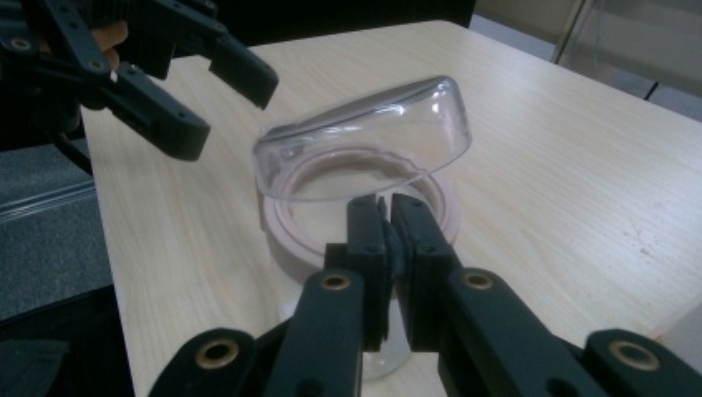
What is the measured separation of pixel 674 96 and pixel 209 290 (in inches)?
84.92

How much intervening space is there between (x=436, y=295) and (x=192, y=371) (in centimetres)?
4.7

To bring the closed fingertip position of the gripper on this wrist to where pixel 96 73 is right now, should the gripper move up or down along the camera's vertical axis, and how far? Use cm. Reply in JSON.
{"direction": "up", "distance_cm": 5.7}

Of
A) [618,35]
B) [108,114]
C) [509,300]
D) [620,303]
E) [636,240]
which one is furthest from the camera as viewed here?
[618,35]

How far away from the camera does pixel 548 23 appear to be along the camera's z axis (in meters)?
1.672

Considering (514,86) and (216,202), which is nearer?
(216,202)

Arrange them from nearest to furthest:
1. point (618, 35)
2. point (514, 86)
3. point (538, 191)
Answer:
point (538, 191) → point (514, 86) → point (618, 35)

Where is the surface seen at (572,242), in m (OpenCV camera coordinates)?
(0.165, 0.033, 0.266)

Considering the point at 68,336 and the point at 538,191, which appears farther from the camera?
the point at 538,191

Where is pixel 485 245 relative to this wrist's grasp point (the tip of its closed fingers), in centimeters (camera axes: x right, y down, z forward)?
(8.9, 2.8, 14.7)

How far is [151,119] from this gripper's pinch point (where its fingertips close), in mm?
108

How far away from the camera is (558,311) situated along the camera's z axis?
0.221 metres

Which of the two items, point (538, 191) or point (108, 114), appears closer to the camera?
point (538, 191)

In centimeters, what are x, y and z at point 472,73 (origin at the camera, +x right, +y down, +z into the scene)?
(17.1, -17.4, 50.0)

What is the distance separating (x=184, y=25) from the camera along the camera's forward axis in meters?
0.196

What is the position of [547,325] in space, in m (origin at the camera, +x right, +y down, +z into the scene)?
(0.117, 0.076, 0.213)

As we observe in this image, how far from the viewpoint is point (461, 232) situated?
26.8 centimetres

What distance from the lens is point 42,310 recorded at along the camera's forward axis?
37.9 centimetres

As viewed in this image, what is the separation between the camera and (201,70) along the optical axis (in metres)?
0.453

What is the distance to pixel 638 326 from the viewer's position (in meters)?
0.216

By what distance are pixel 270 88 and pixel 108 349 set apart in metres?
0.212

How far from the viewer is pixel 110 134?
1.093 ft

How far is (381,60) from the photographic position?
514 millimetres

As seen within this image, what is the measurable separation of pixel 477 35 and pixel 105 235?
2.085 ft

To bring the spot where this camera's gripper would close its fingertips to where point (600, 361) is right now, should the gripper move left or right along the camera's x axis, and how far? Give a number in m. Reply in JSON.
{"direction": "right", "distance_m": 0.028}

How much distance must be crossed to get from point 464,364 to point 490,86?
47.1cm

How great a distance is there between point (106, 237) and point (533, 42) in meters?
2.036
